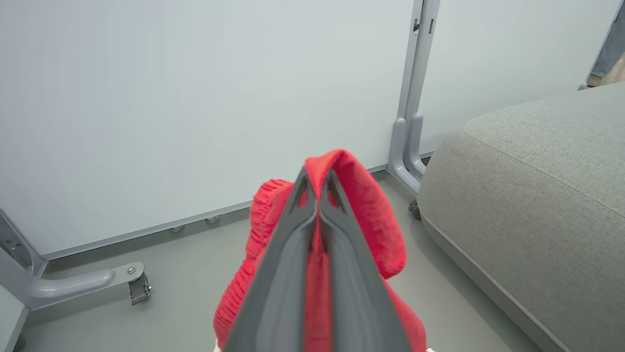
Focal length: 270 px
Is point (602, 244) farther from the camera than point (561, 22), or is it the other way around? Point (561, 22)
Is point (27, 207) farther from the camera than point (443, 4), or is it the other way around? Point (443, 4)
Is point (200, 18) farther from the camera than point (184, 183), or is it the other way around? Point (184, 183)
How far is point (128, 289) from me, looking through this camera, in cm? 60.1cm
